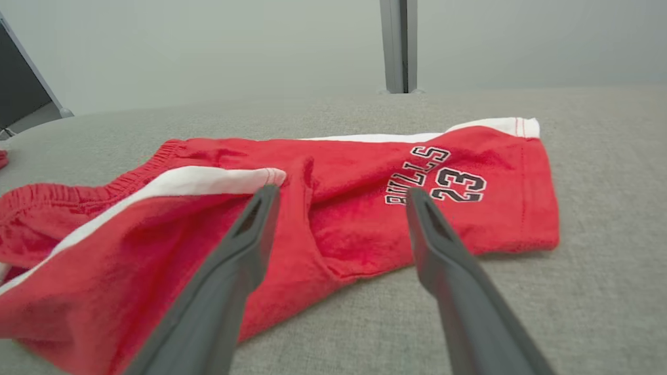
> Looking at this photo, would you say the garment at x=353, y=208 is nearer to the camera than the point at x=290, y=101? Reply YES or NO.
YES
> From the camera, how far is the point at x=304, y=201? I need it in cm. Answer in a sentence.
The range from the camera to the point at x=304, y=201 is 19.0 cm.
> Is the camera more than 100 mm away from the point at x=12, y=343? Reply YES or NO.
YES
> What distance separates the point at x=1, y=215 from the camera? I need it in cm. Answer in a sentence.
Looking through the camera, the point at x=1, y=215 is about 18.5 cm away.
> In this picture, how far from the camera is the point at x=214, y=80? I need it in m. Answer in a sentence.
From the lens, the point at x=214, y=80 is about 0.766 m away.
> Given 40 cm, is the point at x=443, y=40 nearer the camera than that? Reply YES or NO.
NO
